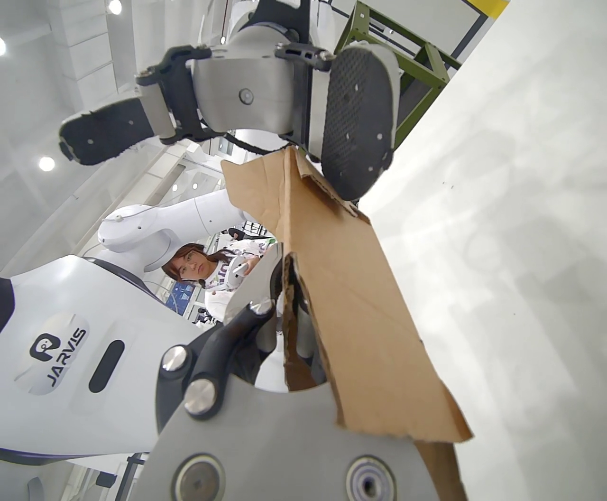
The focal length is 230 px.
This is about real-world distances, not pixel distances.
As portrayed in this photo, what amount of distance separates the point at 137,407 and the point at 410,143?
0.666 m

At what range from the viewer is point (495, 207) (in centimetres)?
25.1

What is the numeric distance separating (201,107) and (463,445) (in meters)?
0.373

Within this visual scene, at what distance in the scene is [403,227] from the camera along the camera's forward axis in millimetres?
411

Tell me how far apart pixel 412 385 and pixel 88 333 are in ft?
1.286

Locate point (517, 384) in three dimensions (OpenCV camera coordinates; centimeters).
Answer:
(19.5, 13.3, 18.0)

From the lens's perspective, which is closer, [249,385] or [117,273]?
[249,385]

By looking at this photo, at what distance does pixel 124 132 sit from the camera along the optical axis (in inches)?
4.06

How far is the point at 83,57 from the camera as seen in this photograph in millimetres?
3178

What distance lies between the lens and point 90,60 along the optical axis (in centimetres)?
329.2

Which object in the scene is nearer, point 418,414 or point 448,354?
point 418,414

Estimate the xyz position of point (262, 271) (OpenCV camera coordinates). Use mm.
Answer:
(-17, 15, 101)

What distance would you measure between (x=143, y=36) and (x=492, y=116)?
5.801m

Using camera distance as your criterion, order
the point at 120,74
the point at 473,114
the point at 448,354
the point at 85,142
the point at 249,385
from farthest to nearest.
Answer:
the point at 120,74, the point at 473,114, the point at 448,354, the point at 85,142, the point at 249,385

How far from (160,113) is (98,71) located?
551.1cm

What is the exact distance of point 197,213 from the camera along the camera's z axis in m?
0.464

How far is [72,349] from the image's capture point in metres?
0.260

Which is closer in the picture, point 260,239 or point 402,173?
point 402,173

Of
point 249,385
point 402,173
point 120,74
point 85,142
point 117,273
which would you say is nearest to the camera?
point 249,385

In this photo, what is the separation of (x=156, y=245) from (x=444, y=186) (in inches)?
21.59

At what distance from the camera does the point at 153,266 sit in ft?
1.574

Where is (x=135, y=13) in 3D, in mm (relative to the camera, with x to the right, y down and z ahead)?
(-2799, -3780, 3412)

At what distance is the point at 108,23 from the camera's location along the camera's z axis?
10.904 feet
